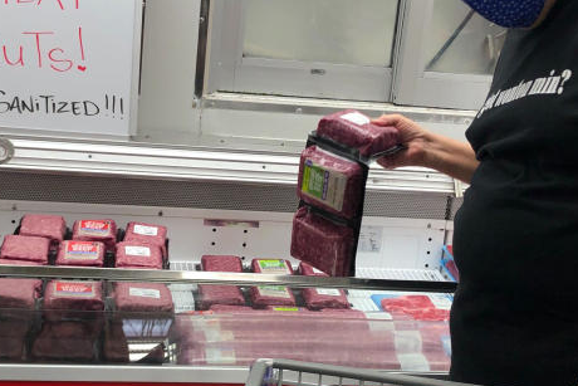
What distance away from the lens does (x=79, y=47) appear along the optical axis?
2.27 meters

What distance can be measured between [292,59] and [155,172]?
2.79 ft

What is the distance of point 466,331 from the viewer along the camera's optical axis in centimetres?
140

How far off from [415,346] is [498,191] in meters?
0.57

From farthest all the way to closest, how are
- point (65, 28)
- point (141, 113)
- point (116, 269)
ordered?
1. point (141, 113)
2. point (65, 28)
3. point (116, 269)

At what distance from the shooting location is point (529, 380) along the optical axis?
1322 millimetres

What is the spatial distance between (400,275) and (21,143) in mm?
1158

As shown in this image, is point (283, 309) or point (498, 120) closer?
point (498, 120)

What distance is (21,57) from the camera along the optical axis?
7.34 feet

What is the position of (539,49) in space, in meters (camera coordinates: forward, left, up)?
(1.32, -0.41, 0.24)

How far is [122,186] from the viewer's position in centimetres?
232

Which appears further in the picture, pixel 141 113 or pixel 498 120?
pixel 141 113

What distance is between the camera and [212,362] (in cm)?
167

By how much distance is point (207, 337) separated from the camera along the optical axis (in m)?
1.72

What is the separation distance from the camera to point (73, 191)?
2.29 m

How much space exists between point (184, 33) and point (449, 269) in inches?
45.5

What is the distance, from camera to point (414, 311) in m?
1.87

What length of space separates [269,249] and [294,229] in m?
0.60

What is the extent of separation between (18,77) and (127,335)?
963 mm

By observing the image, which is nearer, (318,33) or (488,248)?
(488,248)

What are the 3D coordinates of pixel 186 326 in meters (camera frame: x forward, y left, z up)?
(1.71, 0.22, -0.29)

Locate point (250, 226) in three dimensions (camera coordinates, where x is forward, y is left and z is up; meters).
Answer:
(2.39, 0.12, -0.10)

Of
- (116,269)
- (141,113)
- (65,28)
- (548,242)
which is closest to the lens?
(548,242)
